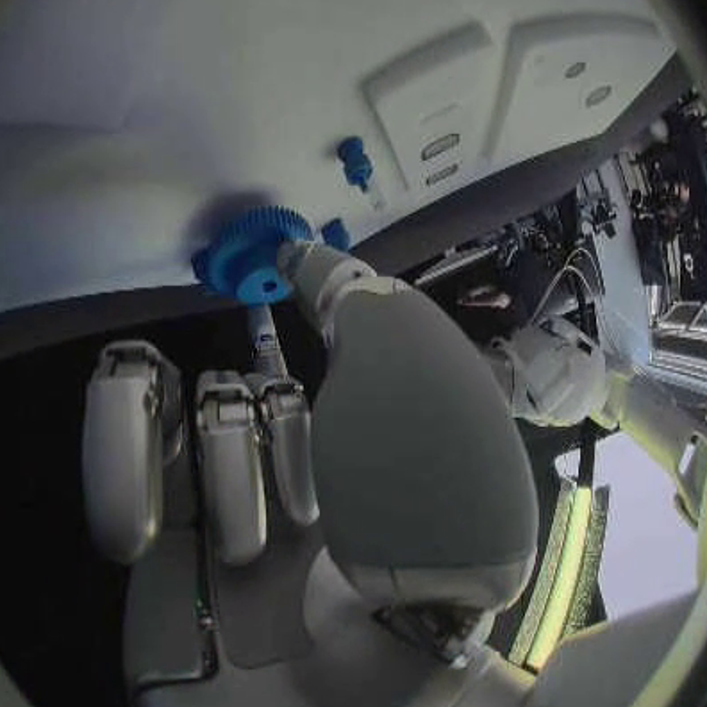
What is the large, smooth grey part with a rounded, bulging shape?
It looks like part of the robot hand's thumb.

Checking: how far is the point at (349, 154) from point (334, 111) (mm)? Format: JSON
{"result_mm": 23}

Identify whichever of point (186, 156) and the point at (349, 154) lies farther from the camera. Format: JSON
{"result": "point at (349, 154)"}

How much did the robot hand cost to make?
The photo can't show what the robot hand cost to make.

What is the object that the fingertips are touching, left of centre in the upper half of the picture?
It is a blue gear.

